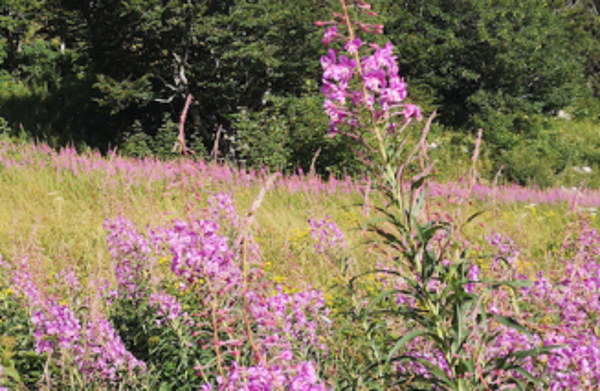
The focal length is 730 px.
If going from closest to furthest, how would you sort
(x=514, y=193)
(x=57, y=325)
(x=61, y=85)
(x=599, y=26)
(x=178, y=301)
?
(x=57, y=325)
(x=178, y=301)
(x=514, y=193)
(x=61, y=85)
(x=599, y=26)

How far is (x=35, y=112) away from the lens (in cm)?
2732

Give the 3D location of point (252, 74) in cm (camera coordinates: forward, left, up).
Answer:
(2249, 150, 379)

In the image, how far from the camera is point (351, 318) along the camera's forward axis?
3.82m

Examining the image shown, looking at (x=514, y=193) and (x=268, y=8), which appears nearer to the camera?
(x=514, y=193)

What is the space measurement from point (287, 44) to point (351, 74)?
2138 cm

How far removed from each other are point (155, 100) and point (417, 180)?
2140cm

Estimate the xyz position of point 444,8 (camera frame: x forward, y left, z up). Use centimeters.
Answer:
(3097, -604, 794)

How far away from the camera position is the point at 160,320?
381 cm

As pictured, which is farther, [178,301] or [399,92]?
[178,301]

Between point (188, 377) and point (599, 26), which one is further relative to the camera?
point (599, 26)

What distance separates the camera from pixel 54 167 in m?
13.1

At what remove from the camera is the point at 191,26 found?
71.5 ft

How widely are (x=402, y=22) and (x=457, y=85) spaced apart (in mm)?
3675

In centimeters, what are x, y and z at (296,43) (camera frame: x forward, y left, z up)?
(2306, 13, 488)

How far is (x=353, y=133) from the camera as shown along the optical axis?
222 centimetres

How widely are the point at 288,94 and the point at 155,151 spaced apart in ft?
15.1

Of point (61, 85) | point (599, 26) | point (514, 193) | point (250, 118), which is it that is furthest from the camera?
point (599, 26)

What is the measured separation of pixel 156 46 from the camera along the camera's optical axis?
899 inches

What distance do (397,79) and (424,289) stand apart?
614 millimetres

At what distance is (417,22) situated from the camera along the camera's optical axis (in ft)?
101

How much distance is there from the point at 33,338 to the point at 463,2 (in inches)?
1131

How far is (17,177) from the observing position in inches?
474
